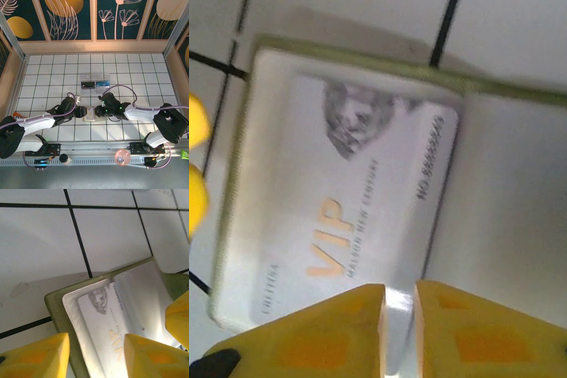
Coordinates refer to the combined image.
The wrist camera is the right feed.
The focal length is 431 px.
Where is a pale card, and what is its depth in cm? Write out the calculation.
Location: (346, 198)
Endpoints: (271, 205), (427, 241)
Span in the image = √((427 − 271)² + (241 − 205)²) = 160 px
True span ≈ 5.2 cm
Depth = focal length × true span / span in the image = 431 × 5.2 / 160 = 14.0 cm
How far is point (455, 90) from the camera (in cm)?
13.0
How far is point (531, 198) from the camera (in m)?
0.11
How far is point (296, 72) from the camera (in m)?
0.14
